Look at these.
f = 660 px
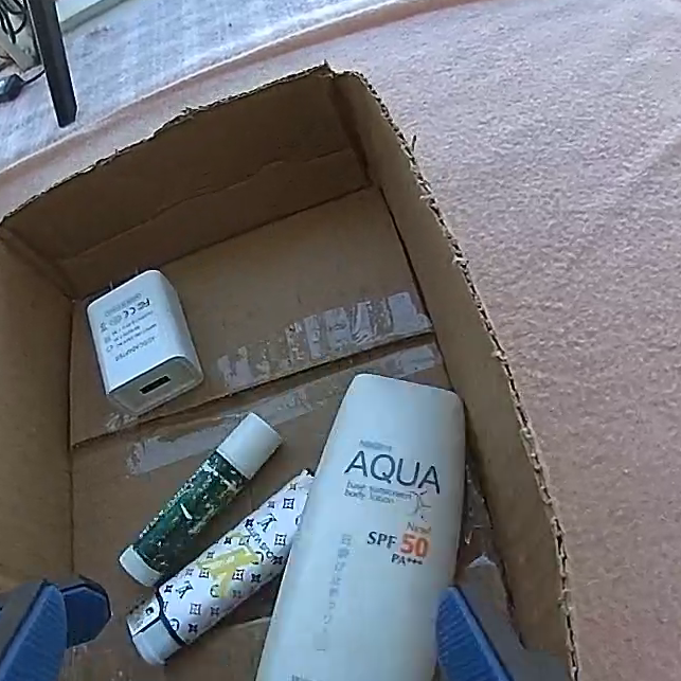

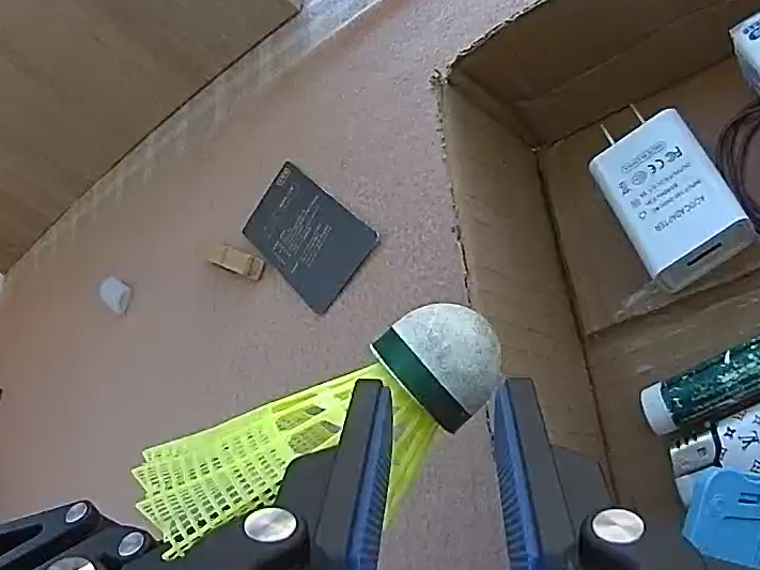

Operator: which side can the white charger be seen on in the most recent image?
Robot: Right.
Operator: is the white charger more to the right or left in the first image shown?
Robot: Left.
